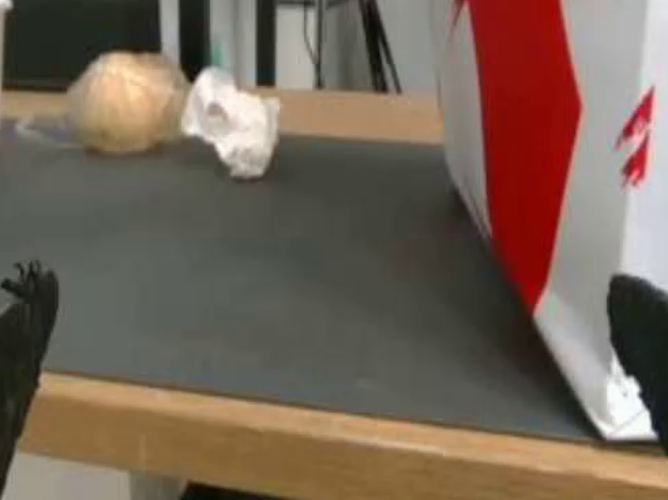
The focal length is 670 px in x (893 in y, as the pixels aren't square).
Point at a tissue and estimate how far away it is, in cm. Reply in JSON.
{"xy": [233, 120], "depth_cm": 49.6}
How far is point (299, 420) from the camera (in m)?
0.240
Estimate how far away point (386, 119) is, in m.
0.706
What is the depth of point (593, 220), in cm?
21.7
